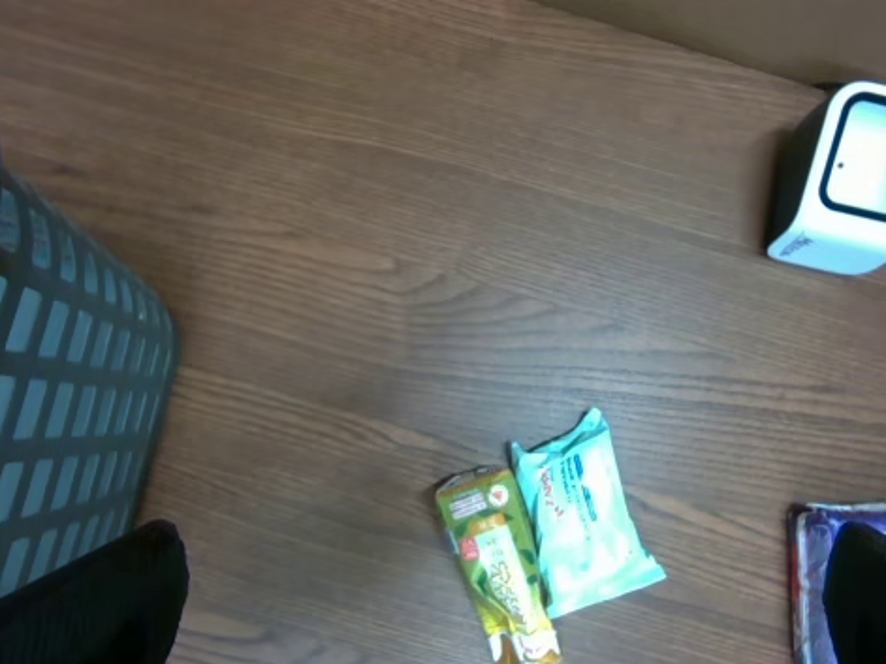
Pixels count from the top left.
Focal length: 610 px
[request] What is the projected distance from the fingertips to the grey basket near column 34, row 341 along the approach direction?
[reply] 0.155m
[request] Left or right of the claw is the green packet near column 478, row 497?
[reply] Left
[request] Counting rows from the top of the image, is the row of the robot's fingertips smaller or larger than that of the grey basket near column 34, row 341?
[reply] Larger
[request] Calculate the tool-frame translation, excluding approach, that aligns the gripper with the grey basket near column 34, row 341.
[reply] Left 0.193m, then down 0.039m
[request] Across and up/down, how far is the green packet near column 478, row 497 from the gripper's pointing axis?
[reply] Left 0.012m, then down 0.206m
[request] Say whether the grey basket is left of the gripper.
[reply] Yes
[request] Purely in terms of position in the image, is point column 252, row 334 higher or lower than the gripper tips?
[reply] Higher
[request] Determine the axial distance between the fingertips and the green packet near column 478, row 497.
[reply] 0.255m
